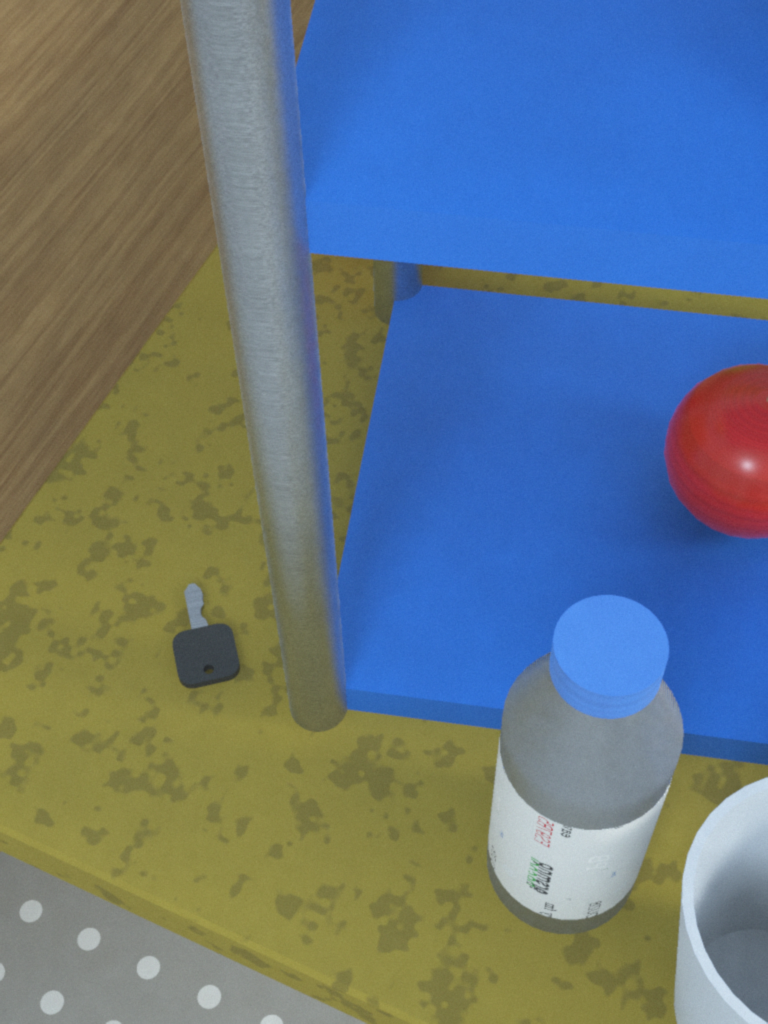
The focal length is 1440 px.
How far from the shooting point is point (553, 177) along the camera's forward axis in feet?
1.08

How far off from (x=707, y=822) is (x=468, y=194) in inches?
7.57

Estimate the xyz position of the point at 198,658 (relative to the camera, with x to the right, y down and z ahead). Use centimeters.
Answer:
(-7.0, 5.5, 54.5)

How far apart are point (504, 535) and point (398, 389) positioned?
8.4 cm

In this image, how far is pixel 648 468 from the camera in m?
0.58

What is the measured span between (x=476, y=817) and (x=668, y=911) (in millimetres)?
73

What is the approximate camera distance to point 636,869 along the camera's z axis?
18.25 inches

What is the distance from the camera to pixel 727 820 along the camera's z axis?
1.355ft

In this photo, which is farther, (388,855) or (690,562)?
(690,562)

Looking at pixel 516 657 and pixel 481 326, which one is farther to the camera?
pixel 481 326

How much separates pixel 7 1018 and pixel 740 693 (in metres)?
0.91

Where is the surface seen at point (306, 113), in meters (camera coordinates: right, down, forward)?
(-0.018, -0.095, 0.344)

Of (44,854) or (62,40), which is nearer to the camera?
(44,854)

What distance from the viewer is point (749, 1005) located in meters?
0.47

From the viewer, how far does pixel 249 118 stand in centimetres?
29.6

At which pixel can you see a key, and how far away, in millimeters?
(204,647), 548 millimeters

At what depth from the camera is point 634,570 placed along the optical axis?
1.801 ft

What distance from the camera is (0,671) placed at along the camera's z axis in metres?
0.55
